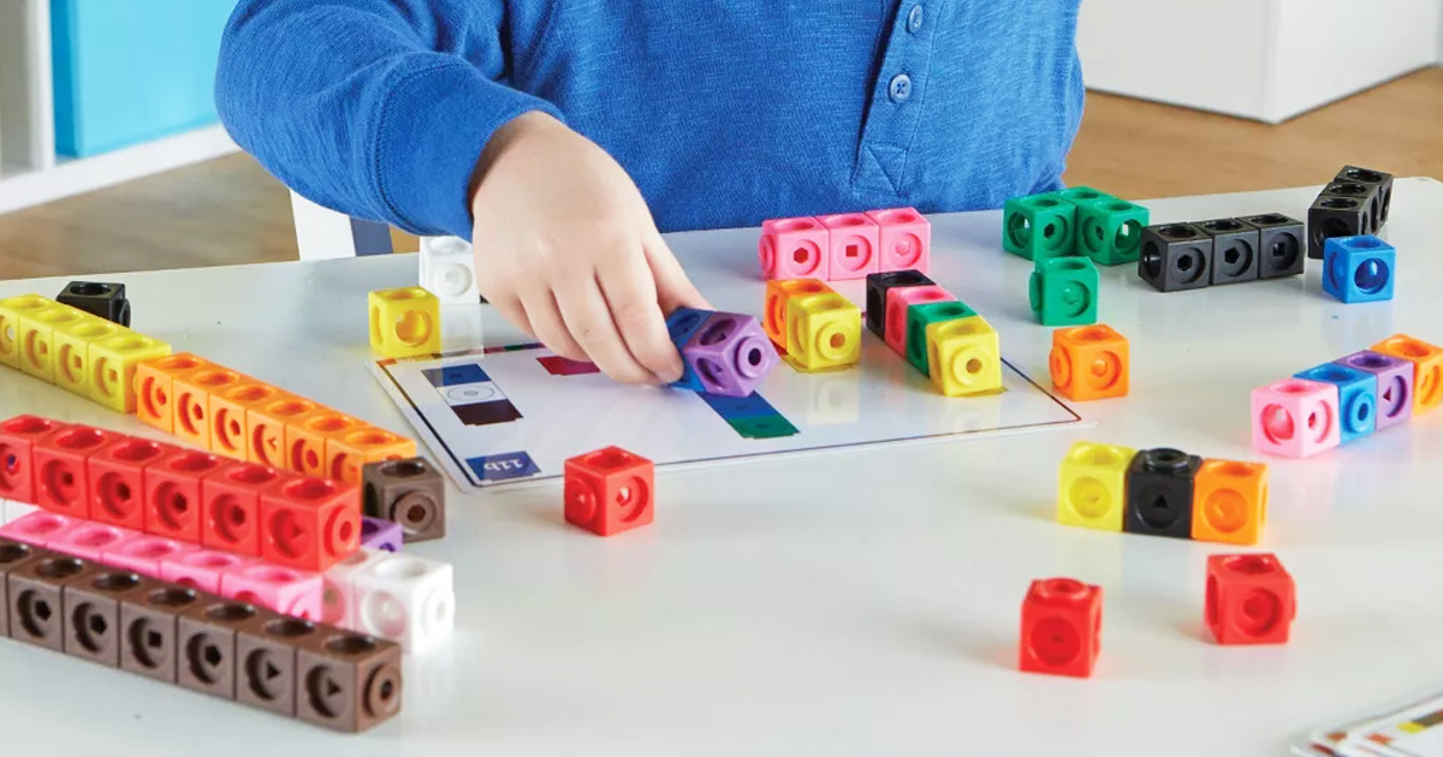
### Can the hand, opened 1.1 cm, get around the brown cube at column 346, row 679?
No.

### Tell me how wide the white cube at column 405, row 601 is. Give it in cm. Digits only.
2.1

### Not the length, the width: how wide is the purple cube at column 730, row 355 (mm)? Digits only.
24

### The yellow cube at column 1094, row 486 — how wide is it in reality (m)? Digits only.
0.018

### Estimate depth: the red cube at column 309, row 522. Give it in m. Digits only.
0.717

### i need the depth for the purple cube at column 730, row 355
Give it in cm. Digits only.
85.3

